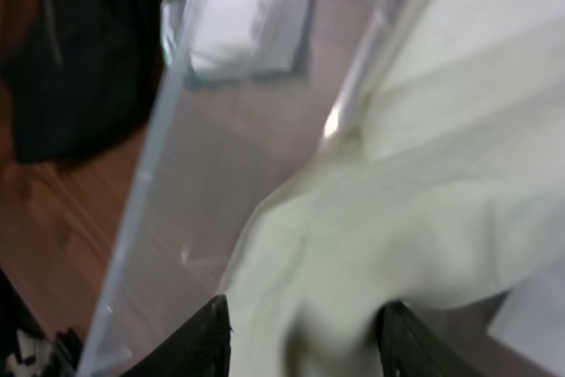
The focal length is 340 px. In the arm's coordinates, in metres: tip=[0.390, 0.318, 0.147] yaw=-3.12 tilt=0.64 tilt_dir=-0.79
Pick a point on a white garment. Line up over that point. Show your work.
White garment: at (541, 88)
Spot straight below the gripper: (415, 243)
Offset right in the image ≈ 0.070 m
Offset up in the image ≈ 0.090 m
Image right, in the arm's axes = (cos(yaw), sin(yaw)) = (cos(-3.12), sin(-3.12)) = (-1.000, -0.022)
Image up, in the arm's axes = (-sin(yaw), cos(yaw)) = (0.022, -1.000)
Move = offset right × image right + offset up × image up = 0.070 × (-1.000, -0.022) + 0.090 × (0.022, -1.000) = (-0.068, -0.092) m
Goal = tip + move = (0.390, 0.318) + (-0.068, -0.092) = (0.322, 0.226) m
Length of the move = √((-0.068)² + (-0.092)²) = 0.114 m
Lined up to begin with (within 0.02 m)? 0.114 ≥ 0.02, so no
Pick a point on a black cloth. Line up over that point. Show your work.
Black cloth: at (83, 93)
Spot straight below the gripper: (415, 243)
Offset right in the image ≈ -0.336 m
Offset up in the image ≈ 0.139 m
Image right, in the arm's axes = (cos(yaw), sin(yaw)) = (cos(-3.12), sin(-3.12)) = (-1.000, -0.022)
Image up, in the arm's axes = (-sin(yaw), cos(yaw)) = (0.022, -1.000)
Move = offset right × image right + offset up × image up = -0.336 × (-1.000, -0.022) + 0.139 × (0.022, -1.000) = (0.339, -0.132) m
Goal = tip + move = (0.390, 0.318) + (0.339, -0.132) = (0.729, 0.186) m
Length of the move = √(0.339² + (-0.132)²) = 0.364 m
Lined up to begin with (within 0.02 m)? 0.364 ≥ 0.02, so no
